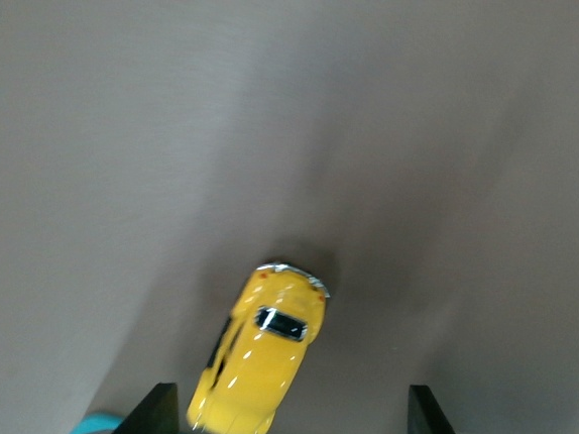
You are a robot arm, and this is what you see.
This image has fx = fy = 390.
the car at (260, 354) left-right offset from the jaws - 2cm left.
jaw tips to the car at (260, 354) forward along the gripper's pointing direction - 3cm.
